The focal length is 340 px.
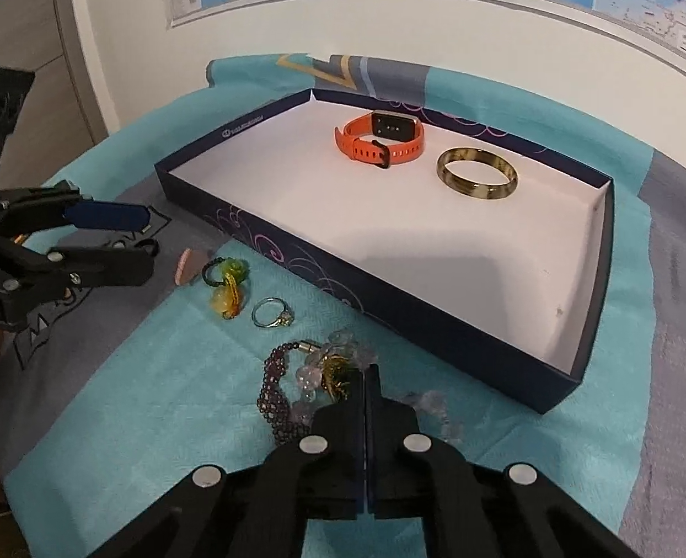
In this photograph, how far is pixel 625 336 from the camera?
0.440ft

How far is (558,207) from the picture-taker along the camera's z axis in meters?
0.207

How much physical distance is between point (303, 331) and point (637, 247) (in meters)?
0.236

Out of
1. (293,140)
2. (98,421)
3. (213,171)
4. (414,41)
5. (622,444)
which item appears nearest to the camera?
(622,444)

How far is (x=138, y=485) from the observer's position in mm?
108

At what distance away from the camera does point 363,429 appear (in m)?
0.085

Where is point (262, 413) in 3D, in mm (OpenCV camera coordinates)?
(-34, 55, 131)

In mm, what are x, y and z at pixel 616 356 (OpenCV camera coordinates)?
(139, 38, 128)

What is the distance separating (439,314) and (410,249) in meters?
0.072

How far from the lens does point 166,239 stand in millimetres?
214

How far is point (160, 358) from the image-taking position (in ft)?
0.497

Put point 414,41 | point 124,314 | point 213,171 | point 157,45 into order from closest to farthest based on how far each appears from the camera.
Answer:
point 124,314
point 213,171
point 414,41
point 157,45

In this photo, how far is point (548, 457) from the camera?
0.104 meters

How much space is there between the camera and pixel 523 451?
0.353 ft

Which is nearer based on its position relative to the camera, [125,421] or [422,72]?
[125,421]

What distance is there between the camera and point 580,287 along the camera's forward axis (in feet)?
0.511

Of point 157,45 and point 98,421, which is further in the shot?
point 157,45

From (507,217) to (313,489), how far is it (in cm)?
19.8

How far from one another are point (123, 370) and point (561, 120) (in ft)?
1.327

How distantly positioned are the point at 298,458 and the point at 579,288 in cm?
17.2

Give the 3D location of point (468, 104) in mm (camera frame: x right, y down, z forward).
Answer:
(131, -189, 310)

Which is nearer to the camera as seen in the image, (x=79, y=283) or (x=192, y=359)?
(x=79, y=283)

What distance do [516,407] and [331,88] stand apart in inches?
17.35
